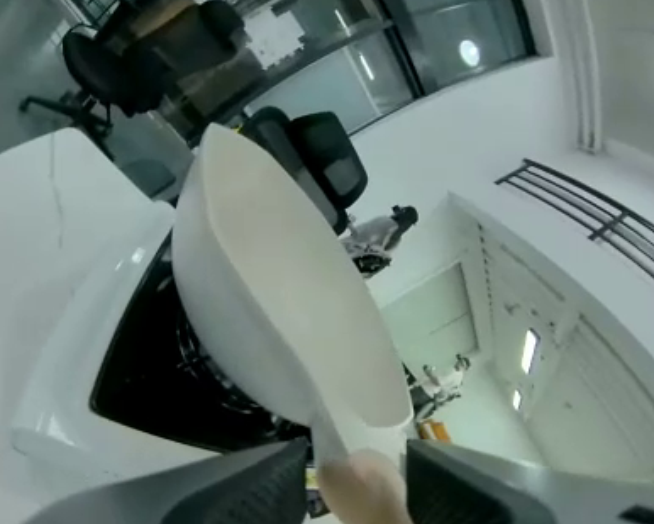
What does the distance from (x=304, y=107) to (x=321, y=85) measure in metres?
0.28

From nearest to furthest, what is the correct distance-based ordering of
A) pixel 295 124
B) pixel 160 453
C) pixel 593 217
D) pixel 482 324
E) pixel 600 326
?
pixel 160 453 → pixel 295 124 → pixel 600 326 → pixel 593 217 → pixel 482 324

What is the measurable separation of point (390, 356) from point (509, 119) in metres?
3.71

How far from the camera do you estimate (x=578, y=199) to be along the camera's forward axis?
2.12 m

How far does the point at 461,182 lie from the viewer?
299.6 cm

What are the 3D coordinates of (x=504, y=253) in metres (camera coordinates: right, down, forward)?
(2.264, -0.195, 2.874)

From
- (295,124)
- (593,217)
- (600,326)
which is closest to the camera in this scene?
(295,124)

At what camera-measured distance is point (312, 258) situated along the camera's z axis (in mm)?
341

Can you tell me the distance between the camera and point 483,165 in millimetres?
2902

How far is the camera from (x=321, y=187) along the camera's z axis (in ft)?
3.12

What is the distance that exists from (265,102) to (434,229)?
8.254 feet

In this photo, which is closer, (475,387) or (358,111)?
(358,111)

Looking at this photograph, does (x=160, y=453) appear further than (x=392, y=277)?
No

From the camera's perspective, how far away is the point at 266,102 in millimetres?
2528

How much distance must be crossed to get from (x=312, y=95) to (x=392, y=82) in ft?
2.87

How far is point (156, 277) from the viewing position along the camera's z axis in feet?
0.66

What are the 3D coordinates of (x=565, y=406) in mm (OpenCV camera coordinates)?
(3460, 1954, 2364)

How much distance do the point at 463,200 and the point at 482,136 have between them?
0.84 meters

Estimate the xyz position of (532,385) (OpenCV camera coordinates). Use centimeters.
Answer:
(355.4, 201.4, 320.4)

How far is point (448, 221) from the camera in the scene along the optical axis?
326.9 cm

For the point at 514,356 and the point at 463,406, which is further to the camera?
the point at 463,406

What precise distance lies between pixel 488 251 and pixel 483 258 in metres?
0.35

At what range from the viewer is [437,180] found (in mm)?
2964
